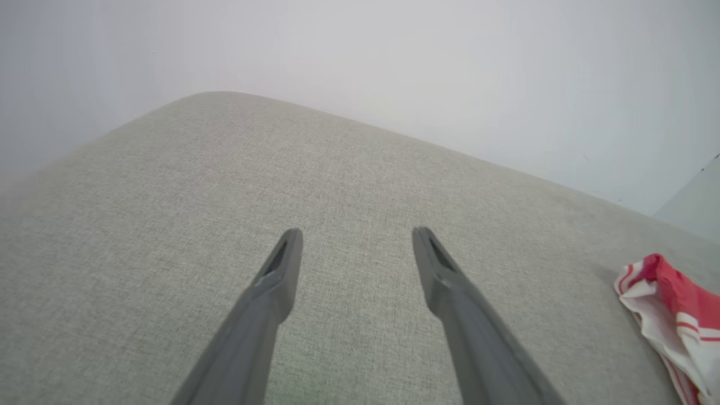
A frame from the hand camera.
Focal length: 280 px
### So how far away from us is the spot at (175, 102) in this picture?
Its depth is about 38.7 cm.

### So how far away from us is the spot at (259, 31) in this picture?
Its depth is about 51.7 cm.

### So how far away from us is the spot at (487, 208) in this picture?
Its depth is about 30.5 cm.

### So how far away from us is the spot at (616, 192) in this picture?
Its depth is about 63.2 cm.

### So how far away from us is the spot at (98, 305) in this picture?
Its depth is about 15.2 cm.

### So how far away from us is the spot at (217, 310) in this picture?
Its depth is about 16.5 cm.

